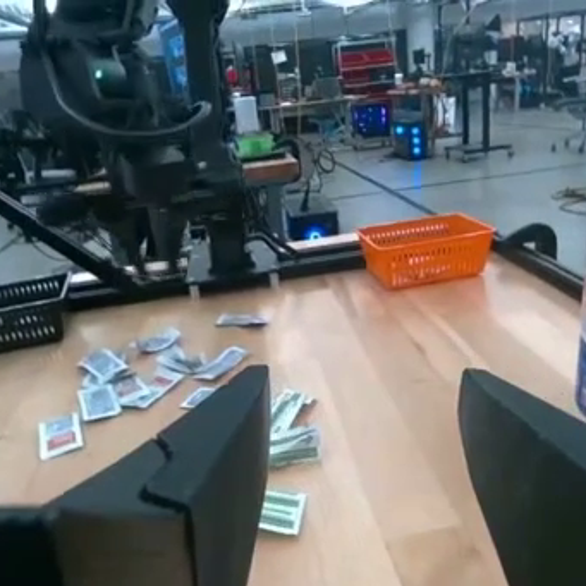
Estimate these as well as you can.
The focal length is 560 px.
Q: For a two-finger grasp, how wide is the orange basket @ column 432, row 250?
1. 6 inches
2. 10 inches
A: 1.
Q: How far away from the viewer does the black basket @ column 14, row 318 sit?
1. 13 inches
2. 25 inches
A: 2.
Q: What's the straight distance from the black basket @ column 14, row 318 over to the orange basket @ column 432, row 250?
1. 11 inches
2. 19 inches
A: 2.
